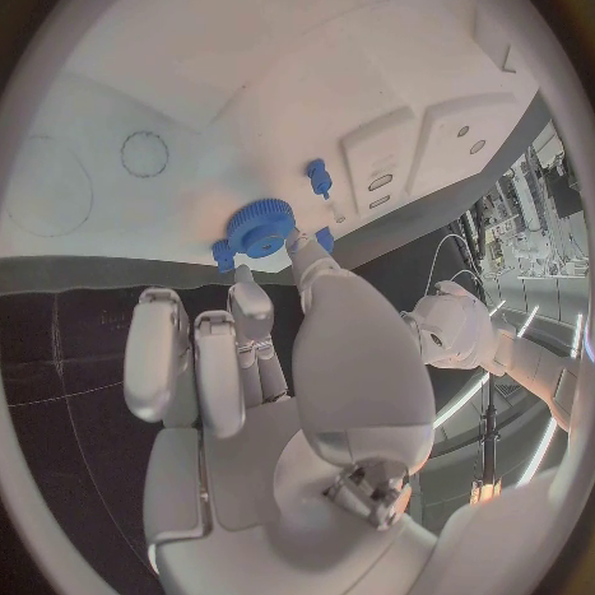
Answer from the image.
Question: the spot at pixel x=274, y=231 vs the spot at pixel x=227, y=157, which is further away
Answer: Between the spot at pixel x=274, y=231 and the spot at pixel x=227, y=157, the object deeper in the scene is the spot at pixel x=274, y=231.

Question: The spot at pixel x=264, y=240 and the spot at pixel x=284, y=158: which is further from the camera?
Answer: Comparing how far the spot at pixel x=264, y=240 and the spot at pixel x=284, y=158 are from the camera, the farther is the spot at pixel x=264, y=240.

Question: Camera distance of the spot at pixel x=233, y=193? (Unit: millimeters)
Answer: The spot at pixel x=233, y=193 sits 103 millimetres from the camera.

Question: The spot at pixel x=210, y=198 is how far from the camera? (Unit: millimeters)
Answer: As far as I can tell, the spot at pixel x=210, y=198 is 97 millimetres from the camera.

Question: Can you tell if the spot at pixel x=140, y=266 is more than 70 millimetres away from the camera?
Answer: Yes.

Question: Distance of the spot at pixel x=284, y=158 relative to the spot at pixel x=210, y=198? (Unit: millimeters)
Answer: In the real scene, the spot at pixel x=210, y=198 and the spot at pixel x=284, y=158 are separated by 51 millimetres, point to point.

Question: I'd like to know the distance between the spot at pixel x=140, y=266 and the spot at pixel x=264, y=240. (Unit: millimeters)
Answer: The estimated distance from the spot at pixel x=264, y=240 to the spot at pixel x=140, y=266 is 121 millimetres.

